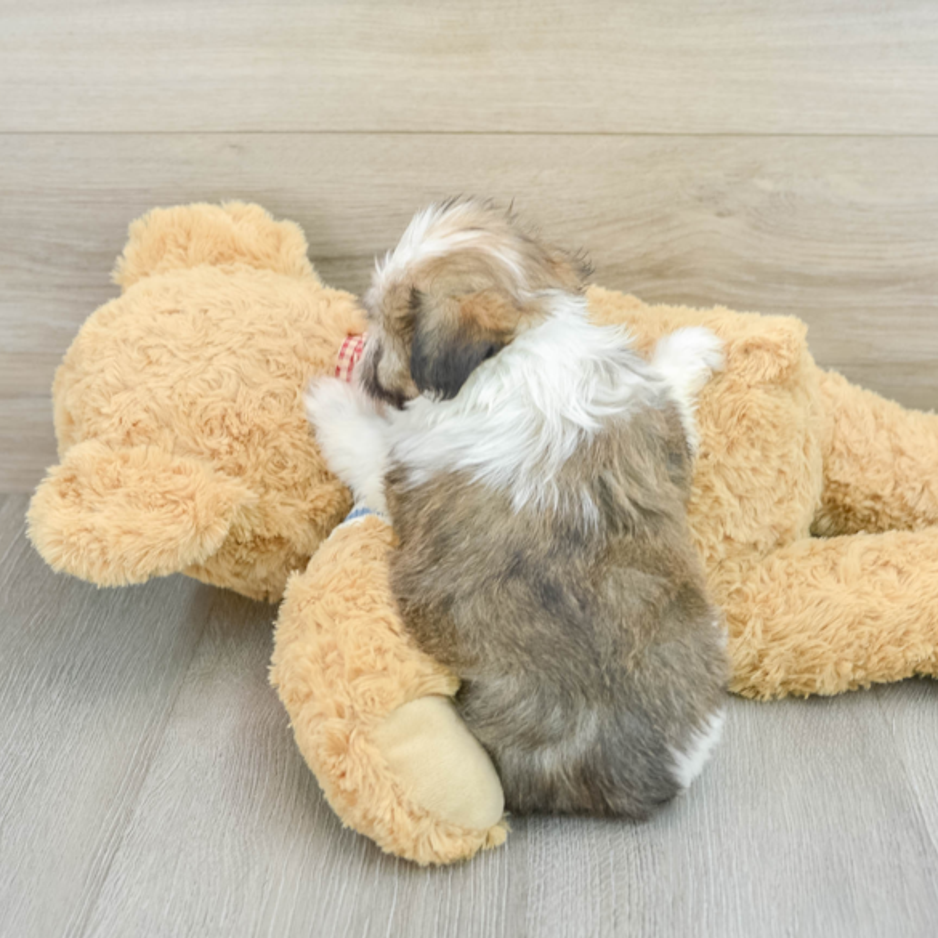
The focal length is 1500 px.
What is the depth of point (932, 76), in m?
0.710
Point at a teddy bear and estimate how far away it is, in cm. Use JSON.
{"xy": [767, 525], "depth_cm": 66.7}
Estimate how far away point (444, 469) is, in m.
0.595
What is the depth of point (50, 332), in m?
0.775
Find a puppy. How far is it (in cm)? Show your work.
Position in the image: (537, 513)
Opposite edges: (432, 210), (643, 816)
Size in the image = sqrt((643 - 432)^2 + (816 - 210)^2) = 642 px
Actual size ≈ 25.3 cm
Distance from the camera = focal length * actual size / size in the image = 1500 * 25.3 / 642 = 59.1 cm
